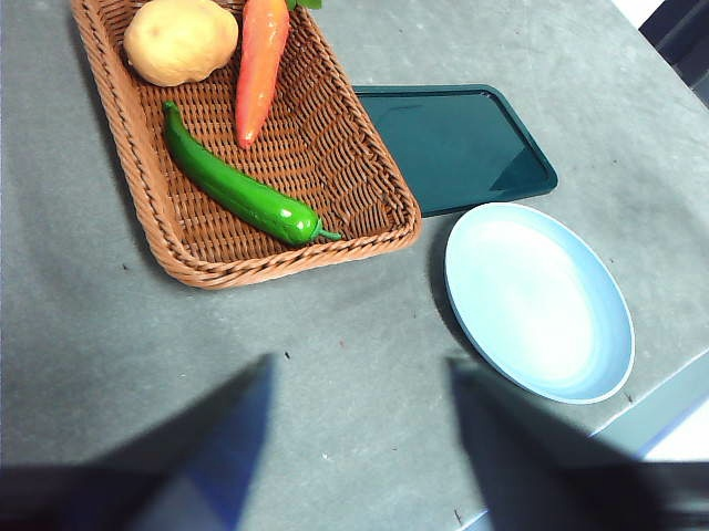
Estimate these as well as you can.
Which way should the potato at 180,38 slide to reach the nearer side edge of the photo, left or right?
left
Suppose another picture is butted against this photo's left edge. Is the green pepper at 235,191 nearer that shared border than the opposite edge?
yes
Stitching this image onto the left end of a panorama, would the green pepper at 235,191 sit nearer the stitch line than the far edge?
no
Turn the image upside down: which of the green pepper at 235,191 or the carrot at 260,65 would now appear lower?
the carrot
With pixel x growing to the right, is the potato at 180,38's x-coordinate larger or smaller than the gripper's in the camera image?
smaller
